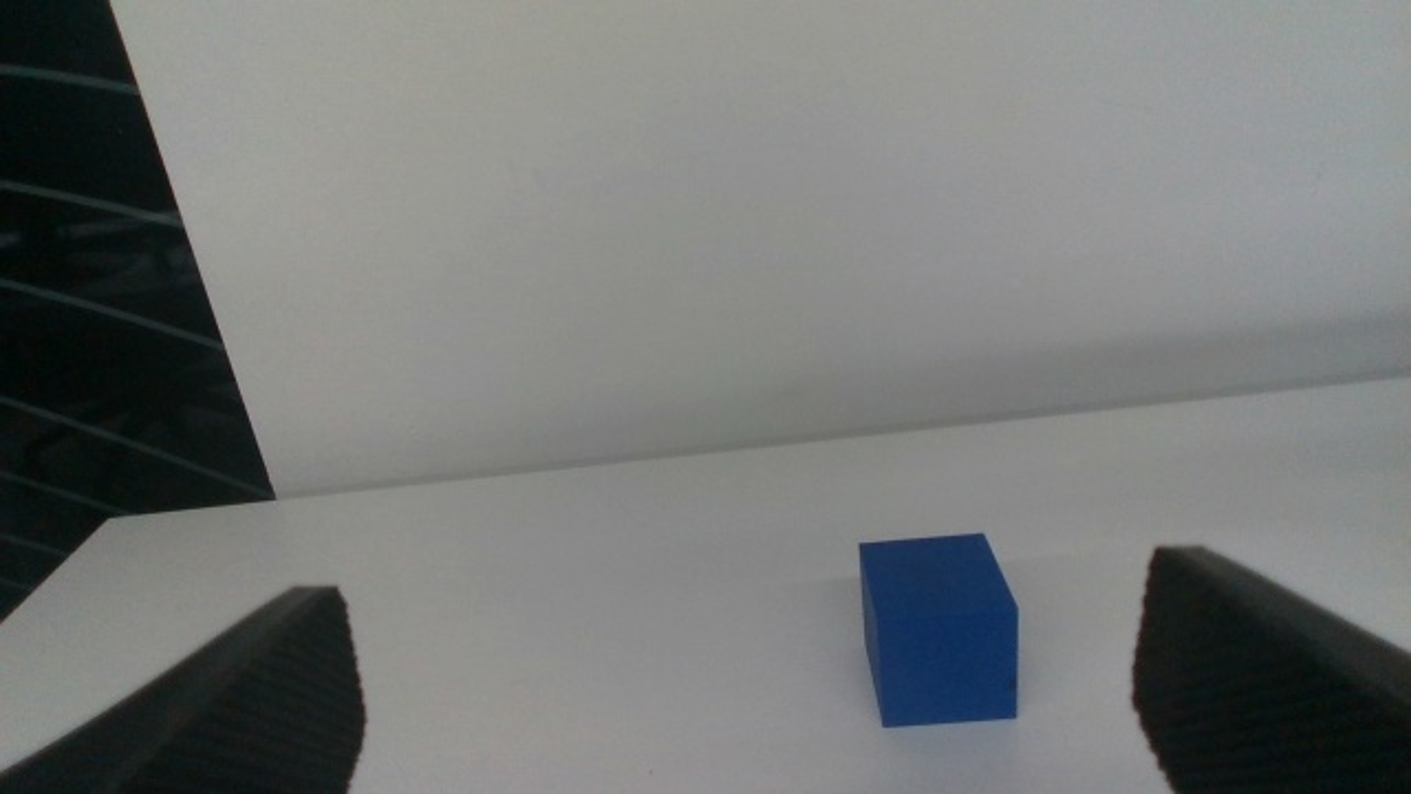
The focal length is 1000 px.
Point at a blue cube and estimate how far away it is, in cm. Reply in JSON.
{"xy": [940, 629], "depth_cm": 35.3}
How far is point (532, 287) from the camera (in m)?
0.603
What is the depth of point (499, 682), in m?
0.424
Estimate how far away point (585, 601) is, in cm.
47.0
